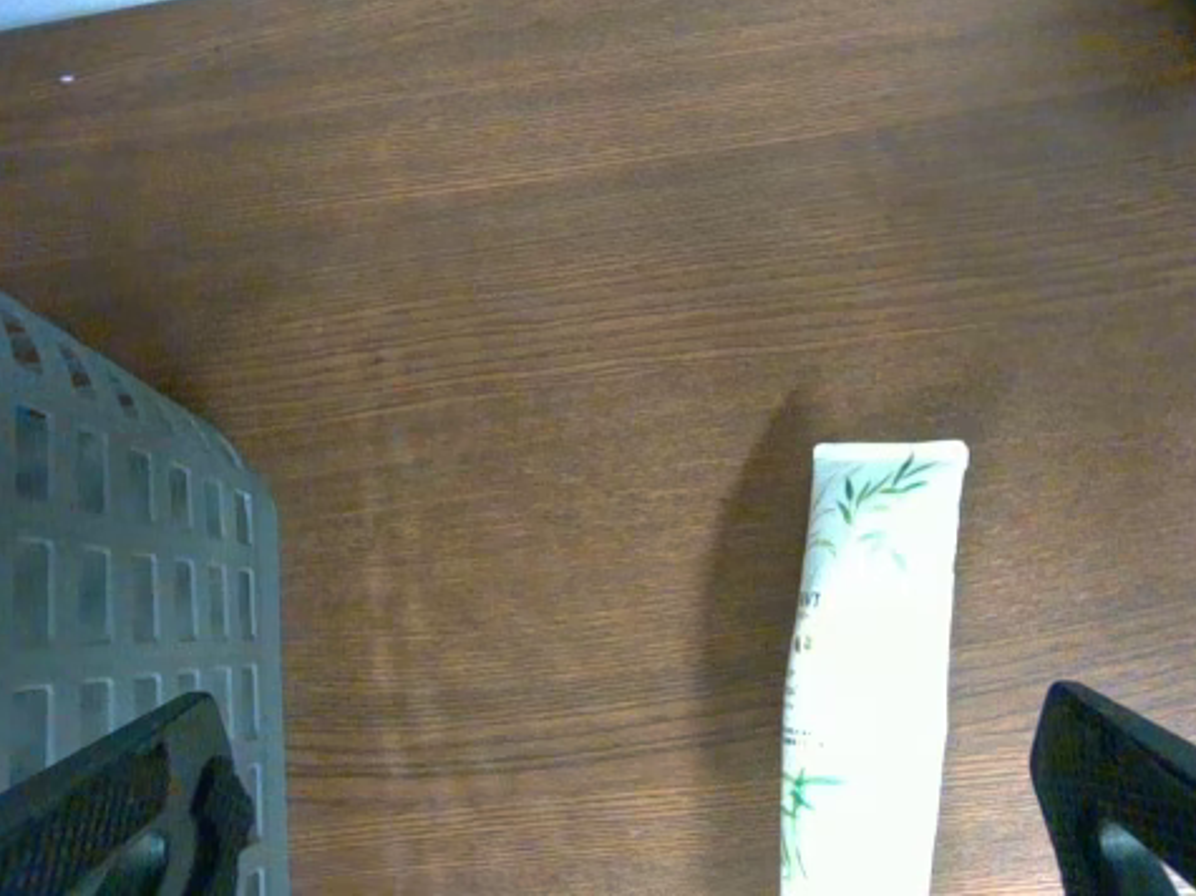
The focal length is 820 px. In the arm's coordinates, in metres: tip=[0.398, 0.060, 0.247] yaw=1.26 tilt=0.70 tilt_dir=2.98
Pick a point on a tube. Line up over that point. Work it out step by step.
Tube: at (867, 678)
Where the gripper would land: (706, 668)
Gap right in the picture ≈ 0.059 m
Gap up in the picture ≈ -0.001 m
Picture right, in the arm's axes = (cos(yaw), sin(yaw)) = (cos(1.26), sin(1.26)) = (0.306, 0.952)
Picture up, in the arm's axes = (-sin(yaw), cos(yaw)) = (-0.952, 0.306)
Move = gap right × picture right + gap up × picture up = 0.059 × (0.306, 0.952) + (-0.001) × (-0.952, 0.306) = (0.019, 0.056) m
New position = tip + move = (0.398, 0.060) + (0.019, 0.056) = (0.417, 0.116) m
Length of the move = √(0.019² + 0.056²) = 0.059 m
Lined up before the move (within 0.02 m)? 0.059 ≥ 0.02, so no
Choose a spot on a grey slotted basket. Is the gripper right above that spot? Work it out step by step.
Grey slotted basket: at (56, 514)
Where the gripper would land: (706, 668)
Gap right in the picture ≈ -0.167 m
Gap up in the picture ≈ 0.041 m
Picture right, in the arm's axes = (cos(yaw), sin(yaw)) = (cos(1.26), sin(1.26)) = (0.306, 0.952)
Picture up, in the arm's axes = (-sin(yaw), cos(yaw)) = (-0.952, 0.306)
Move = gap right × picture right + gap up × picture up = -0.167 × (0.306, 0.952) + 0.041 × (-0.952, 0.306) = (-0.090, -0.146) m
New position = tip + move = (0.398, 0.060) + (-0.090, -0.146) = (0.308, -0.086) m
Length of the move = √((-0.090)² + (-0.146)²) = 0.172 m
Lined up (within 0.02 m)? 0.172 ≥ 0.02, so no
